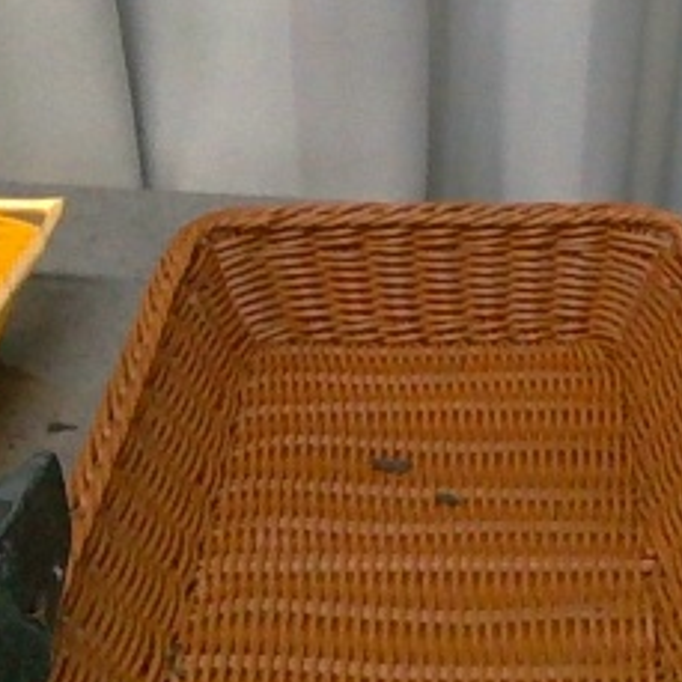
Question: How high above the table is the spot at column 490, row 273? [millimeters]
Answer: Roughly 45 millimetres

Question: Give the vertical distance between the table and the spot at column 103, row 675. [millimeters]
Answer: Roughly 37 millimetres

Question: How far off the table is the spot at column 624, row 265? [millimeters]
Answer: Roughly 50 millimetres

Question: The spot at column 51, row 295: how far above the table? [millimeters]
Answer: Roughly 0 millimetres

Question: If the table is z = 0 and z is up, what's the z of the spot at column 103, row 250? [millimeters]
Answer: Roughly 0 millimetres

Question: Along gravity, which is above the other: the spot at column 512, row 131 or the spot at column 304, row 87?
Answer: The spot at column 304, row 87

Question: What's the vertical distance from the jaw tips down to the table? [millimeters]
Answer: Roughly 272 millimetres

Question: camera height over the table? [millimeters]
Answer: Roughly 340 millimetres

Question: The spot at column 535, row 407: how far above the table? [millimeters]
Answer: Roughly 16 millimetres

